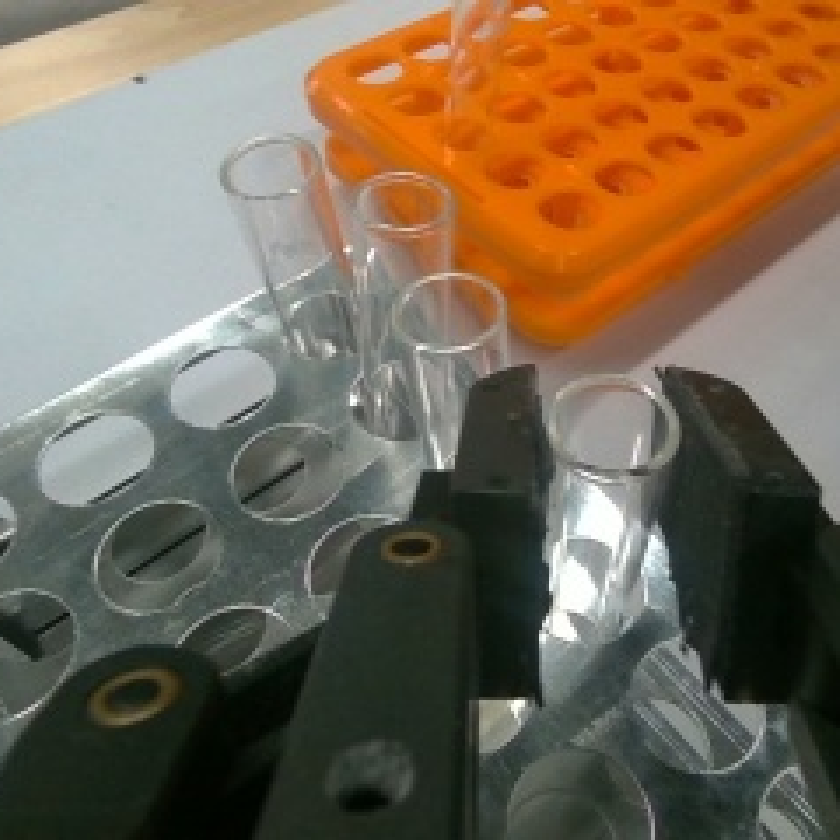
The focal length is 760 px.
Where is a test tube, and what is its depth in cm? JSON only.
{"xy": [278, 187], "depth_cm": 10.6}
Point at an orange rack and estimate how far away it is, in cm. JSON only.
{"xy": [652, 113], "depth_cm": 23.8}
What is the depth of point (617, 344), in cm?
24.6
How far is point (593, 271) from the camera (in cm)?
20.6
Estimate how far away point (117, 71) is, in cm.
36.1
